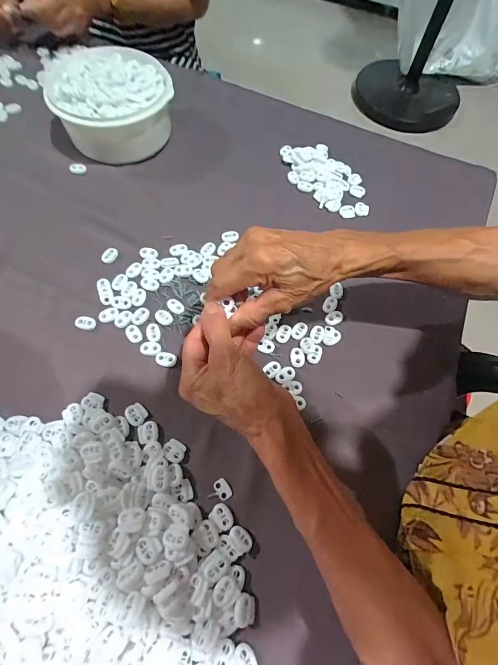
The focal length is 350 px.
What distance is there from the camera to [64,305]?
40.0 cm

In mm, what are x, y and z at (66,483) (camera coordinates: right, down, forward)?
(-157, 129, 298)

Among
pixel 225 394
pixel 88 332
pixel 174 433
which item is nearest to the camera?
pixel 225 394

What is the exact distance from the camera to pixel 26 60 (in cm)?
57.1

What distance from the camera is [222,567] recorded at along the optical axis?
29.3cm

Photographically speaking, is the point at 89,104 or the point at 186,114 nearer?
the point at 89,104

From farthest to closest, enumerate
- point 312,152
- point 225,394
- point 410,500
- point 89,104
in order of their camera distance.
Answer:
point 312,152, point 89,104, point 410,500, point 225,394

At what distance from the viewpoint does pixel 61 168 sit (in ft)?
1.60

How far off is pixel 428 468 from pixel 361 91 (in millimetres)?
1503

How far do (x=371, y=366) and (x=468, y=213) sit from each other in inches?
16.22

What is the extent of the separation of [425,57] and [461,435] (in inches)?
63.52

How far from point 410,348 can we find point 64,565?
392mm

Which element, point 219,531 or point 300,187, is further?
point 300,187

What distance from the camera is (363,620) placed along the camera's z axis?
0.707 ft

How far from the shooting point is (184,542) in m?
0.29

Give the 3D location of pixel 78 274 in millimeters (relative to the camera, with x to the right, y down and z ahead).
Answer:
(-203, -69, 415)

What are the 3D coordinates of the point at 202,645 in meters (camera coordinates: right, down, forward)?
(-0.036, 0.240, 0.267)

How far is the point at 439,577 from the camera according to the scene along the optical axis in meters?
0.26

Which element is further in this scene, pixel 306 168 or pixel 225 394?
pixel 306 168

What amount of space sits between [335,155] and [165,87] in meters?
0.29

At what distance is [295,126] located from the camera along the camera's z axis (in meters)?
0.58

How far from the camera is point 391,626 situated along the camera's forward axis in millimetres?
209

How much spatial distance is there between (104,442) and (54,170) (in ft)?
1.27
